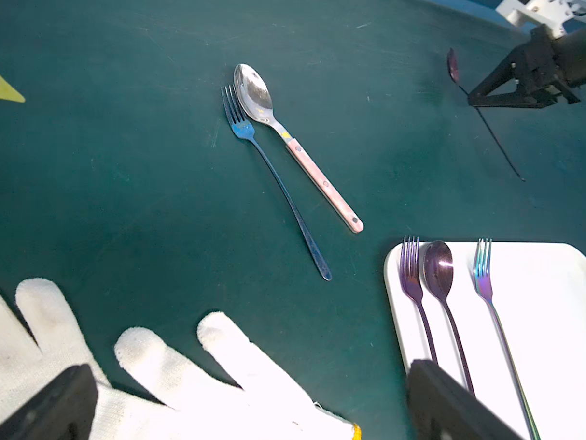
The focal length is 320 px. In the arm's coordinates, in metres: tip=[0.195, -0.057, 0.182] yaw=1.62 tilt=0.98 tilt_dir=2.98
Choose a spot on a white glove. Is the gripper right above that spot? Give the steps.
White glove: at (145, 370)
Spot straight below the gripper: (184, 358)
Error right in the image: about -0.026 m
Error up in the image: about -0.007 m
Image right, in the arm's axes = (cos(yaw), sin(yaw)) = (cos(1.62), sin(1.62)) = (-0.049, 0.999)
Image up, in the arm's axes = (-sin(yaw), cos(yaw)) = (-0.999, -0.049)
Move = error right * image right + error up * image up = -0.026 * (-0.049, 0.999) + (-0.007) * (-0.999, -0.049) = (0.008, -0.026) m
Goal = tip + move = (0.195, -0.057) + (0.008, -0.026) = (0.203, -0.083) m
Distance to move = sqrt(0.008^2 + (-0.026)^2) = 0.027 m
Lined up (within 0.02 m)? 0.027 >= 0.02, so no
